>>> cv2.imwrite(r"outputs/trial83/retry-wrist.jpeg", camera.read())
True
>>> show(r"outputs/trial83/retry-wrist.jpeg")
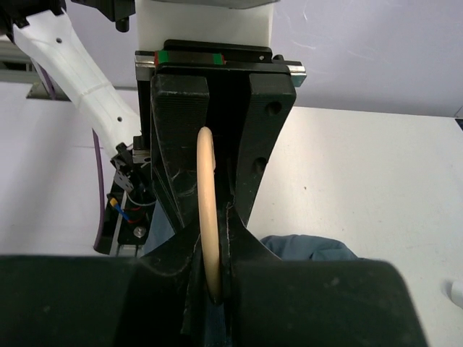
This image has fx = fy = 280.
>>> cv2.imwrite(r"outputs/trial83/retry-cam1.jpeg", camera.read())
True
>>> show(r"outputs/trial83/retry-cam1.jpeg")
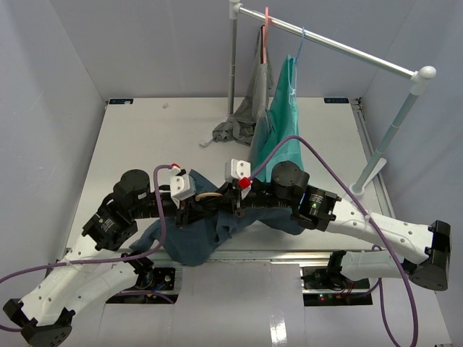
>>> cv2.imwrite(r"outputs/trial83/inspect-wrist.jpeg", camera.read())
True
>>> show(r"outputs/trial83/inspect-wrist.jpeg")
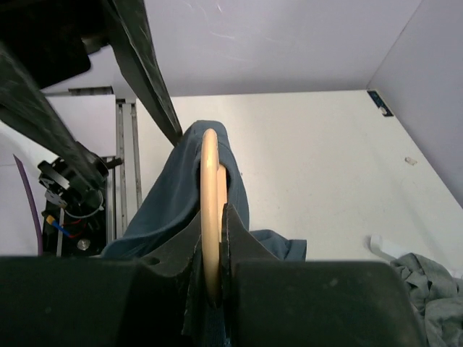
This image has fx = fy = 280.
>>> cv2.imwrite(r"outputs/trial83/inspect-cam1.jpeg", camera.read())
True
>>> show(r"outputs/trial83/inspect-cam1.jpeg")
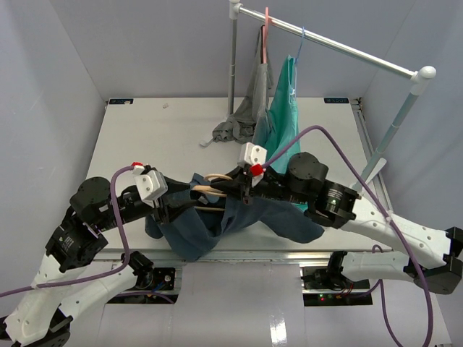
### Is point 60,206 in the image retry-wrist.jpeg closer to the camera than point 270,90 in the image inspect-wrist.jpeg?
yes

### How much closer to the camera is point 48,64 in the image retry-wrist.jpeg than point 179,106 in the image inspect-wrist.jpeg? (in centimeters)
33.8 cm

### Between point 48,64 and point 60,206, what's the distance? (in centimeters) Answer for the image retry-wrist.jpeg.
about 24.8 cm

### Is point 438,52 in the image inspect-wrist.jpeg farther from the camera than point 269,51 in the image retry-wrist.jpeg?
yes

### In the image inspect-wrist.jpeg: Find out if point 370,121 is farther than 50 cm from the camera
yes

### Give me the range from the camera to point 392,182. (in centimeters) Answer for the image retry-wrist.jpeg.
about 59.9 cm

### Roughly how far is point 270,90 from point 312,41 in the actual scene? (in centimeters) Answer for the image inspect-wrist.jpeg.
about 16.4 cm

